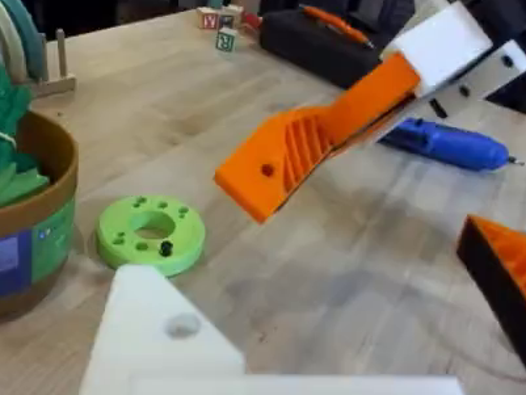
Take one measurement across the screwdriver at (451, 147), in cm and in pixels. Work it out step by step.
Real span ~ 4.5 cm
Opposite edges: (448, 163), (457, 128)
Span in pixels = sqrt((457 - 448)**2 + (163 - 128)**2) = 36 px
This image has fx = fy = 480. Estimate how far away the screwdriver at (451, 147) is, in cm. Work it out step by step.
Distance from the camera = focal length * real span / span in pixels = 480 * 4.5 / 36 = 60.0 cm
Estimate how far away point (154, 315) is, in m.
0.12
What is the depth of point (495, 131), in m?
0.75
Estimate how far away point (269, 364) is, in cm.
33.2
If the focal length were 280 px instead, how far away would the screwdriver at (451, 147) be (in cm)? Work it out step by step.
Distance from the camera = focal length * real span / span in pixels = 280 * 4.5 / 36 = 35.0 cm
